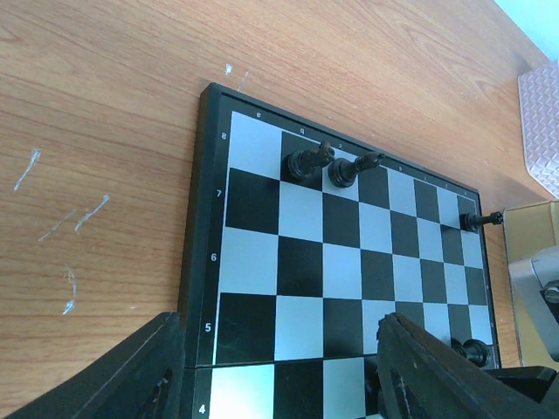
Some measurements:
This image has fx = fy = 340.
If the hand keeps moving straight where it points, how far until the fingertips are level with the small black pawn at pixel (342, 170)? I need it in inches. 5.1
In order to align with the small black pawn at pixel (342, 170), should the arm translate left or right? right
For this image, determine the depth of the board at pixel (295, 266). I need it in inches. 7.4
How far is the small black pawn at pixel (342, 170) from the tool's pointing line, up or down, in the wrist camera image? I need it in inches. up: 0.2
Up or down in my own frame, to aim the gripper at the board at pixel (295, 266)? down
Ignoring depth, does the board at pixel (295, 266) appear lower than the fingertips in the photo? no
